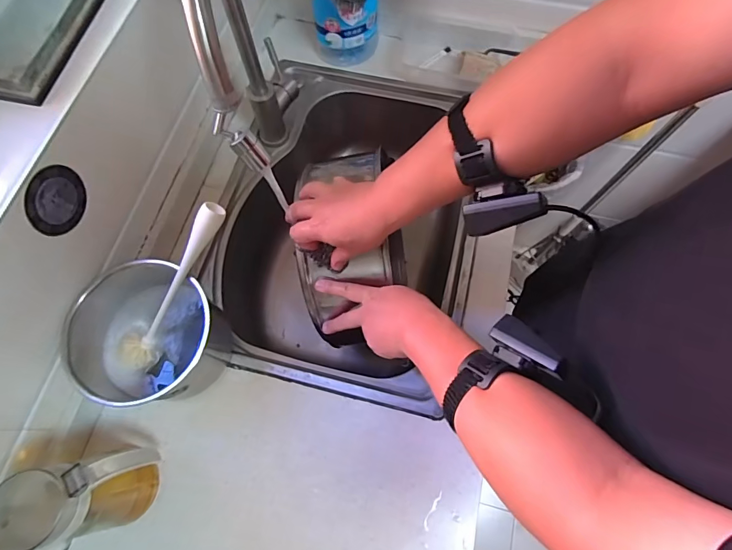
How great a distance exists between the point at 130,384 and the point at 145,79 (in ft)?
1.59

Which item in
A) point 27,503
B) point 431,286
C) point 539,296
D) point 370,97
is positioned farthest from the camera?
point 370,97

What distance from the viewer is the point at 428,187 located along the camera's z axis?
38.1 centimetres

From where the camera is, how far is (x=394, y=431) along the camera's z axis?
0.56m

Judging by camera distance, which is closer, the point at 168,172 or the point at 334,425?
the point at 334,425

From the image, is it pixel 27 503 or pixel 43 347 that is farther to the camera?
pixel 43 347

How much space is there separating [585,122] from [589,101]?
16 millimetres

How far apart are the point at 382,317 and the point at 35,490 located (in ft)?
1.33

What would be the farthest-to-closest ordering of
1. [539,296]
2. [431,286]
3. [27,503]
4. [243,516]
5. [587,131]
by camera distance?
[431,286]
[539,296]
[243,516]
[27,503]
[587,131]

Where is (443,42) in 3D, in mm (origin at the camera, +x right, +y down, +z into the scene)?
(155, -464, 811)

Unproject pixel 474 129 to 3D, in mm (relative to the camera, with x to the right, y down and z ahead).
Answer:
(91, -122, 341)

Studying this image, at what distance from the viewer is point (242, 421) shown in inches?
22.42

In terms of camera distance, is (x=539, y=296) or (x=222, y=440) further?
(x=539, y=296)

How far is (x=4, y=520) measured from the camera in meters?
0.39

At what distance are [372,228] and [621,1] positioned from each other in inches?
10.52

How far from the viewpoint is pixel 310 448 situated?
0.56 m

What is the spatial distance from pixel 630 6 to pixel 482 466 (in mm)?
334

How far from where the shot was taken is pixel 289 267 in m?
0.84

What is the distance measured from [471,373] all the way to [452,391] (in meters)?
0.02

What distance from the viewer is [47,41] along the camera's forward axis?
440mm

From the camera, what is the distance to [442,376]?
37.2 centimetres

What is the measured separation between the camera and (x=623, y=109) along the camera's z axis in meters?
0.29

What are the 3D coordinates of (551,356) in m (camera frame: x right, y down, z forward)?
(0.160, 0.070, 0.349)
